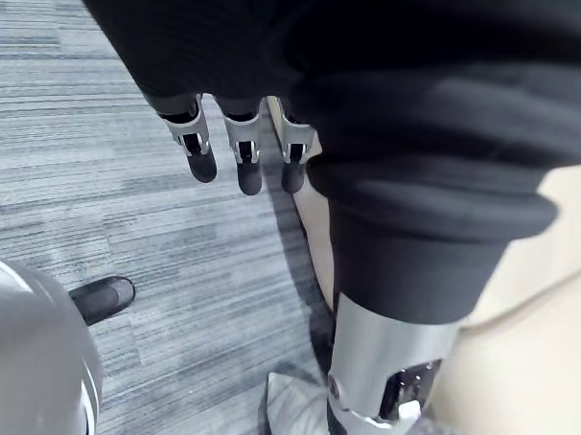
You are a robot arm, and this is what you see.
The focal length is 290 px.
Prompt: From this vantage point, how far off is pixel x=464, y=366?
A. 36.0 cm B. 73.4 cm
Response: A

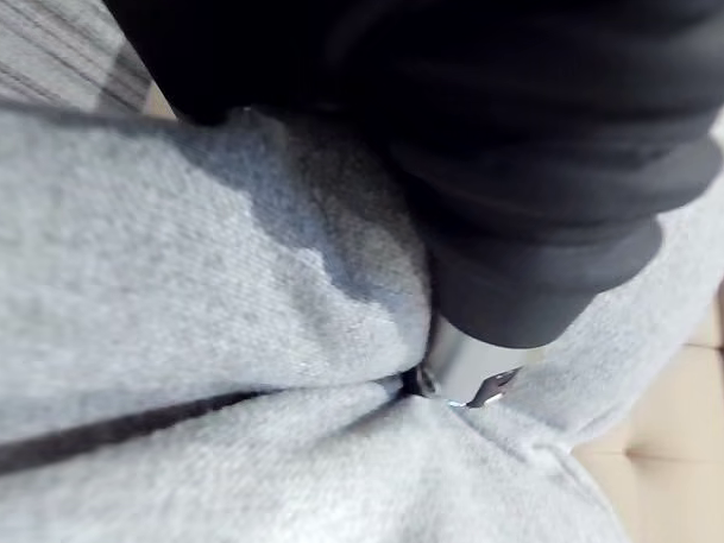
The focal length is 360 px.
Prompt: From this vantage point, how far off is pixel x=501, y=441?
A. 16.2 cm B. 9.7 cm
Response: B

